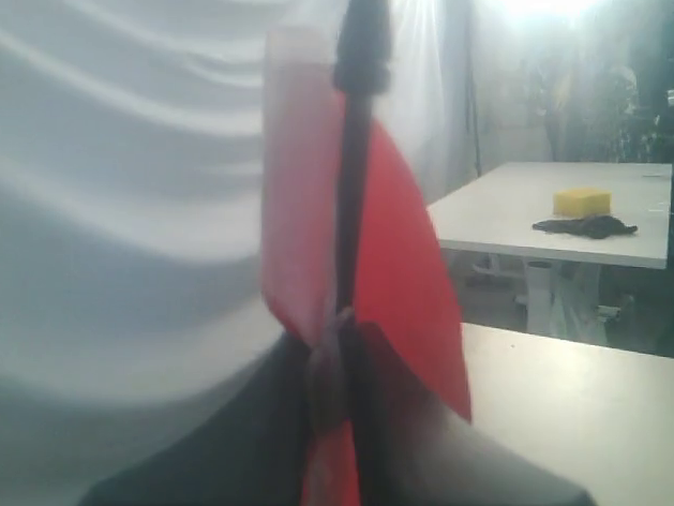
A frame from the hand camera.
What's the camera's distance to the spot at (x=379, y=491)?
Estimated at 78 millimetres.
Guess how far the spot at (x=371, y=351) is from the lens.
It's roughly 100 millimetres from the lens.
Verify: the spot at (x=192, y=277) has smaller depth from the camera than the spot at (x=667, y=386). Reply YES or NO.
NO.
Compute the depth of the spot at (x=376, y=450) in camera coordinates.
Somewhere near 82 millimetres.
Find which of the spot at (x=608, y=449) and the spot at (x=151, y=273) lies farther from the camera.
The spot at (x=151, y=273) is further away.
